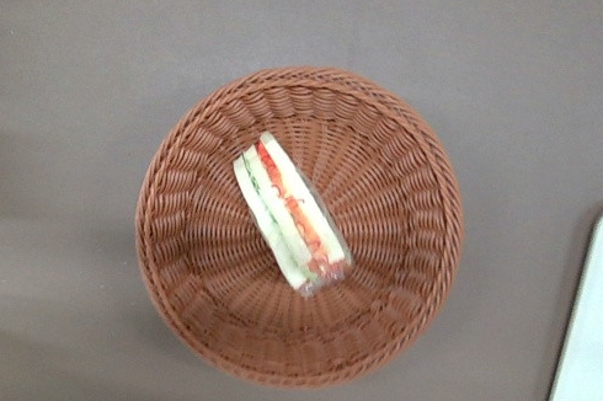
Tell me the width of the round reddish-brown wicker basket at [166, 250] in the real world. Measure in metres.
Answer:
Around 0.289 m.
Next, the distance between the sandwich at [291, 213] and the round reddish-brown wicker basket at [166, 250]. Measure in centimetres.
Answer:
Around 13.8 cm.
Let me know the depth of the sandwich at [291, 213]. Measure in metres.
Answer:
Around 0.381 m.
